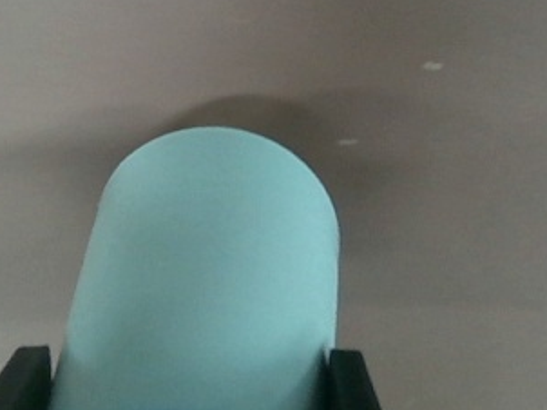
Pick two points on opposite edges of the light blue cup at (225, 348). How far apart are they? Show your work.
Actual span ≈ 5.4 cm
Endpoints: (66, 337), (324, 356)
Span in the image = √((324 - 66)² + (356 - 337)²) = 259 px
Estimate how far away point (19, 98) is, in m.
0.213
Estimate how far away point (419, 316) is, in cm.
24.0
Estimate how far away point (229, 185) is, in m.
0.168
